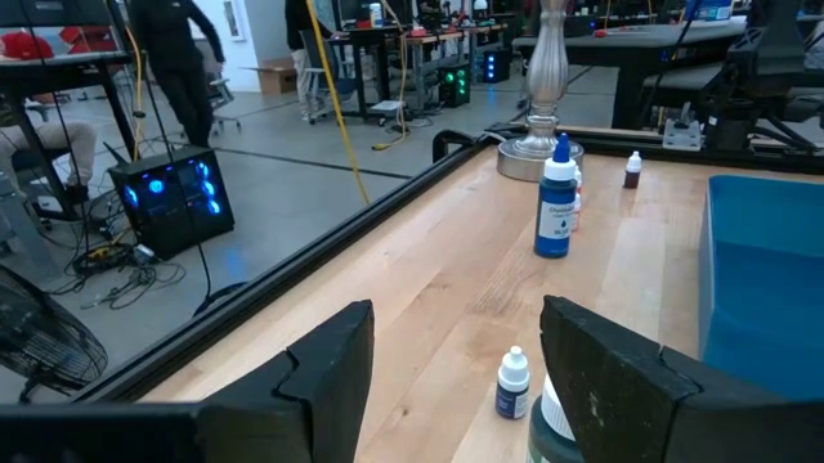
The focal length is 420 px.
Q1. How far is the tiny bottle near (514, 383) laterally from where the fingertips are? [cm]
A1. Right 4.6 cm

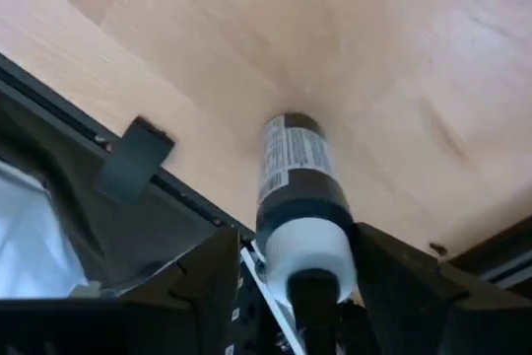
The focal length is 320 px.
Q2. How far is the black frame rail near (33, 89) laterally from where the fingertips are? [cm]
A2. Left 13.8 cm

